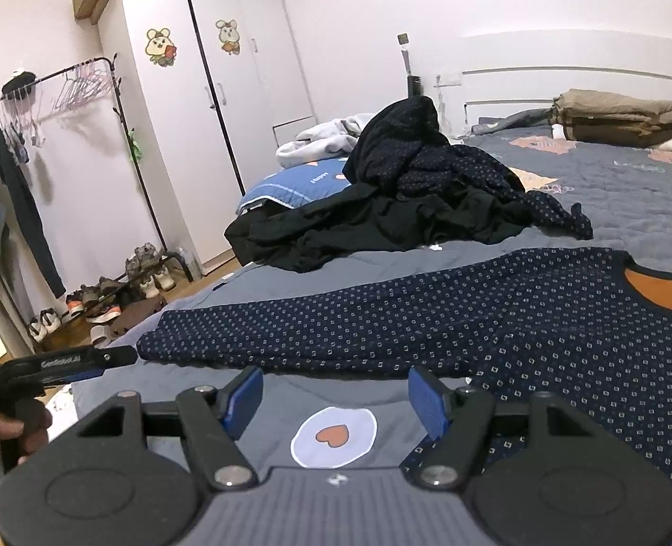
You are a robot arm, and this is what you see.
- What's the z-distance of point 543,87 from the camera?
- It's roughly 1.259 meters from the lens.
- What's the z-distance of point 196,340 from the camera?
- It's roughly 0.421 meters from the lens.
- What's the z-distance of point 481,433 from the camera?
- It's roughly 0.068 meters from the lens.
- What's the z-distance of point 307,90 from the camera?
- It's roughly 2.249 meters from the lens.
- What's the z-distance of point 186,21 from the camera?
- It's roughly 1.449 meters from the lens.
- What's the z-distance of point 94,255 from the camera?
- It's roughly 1.756 meters from the lens.
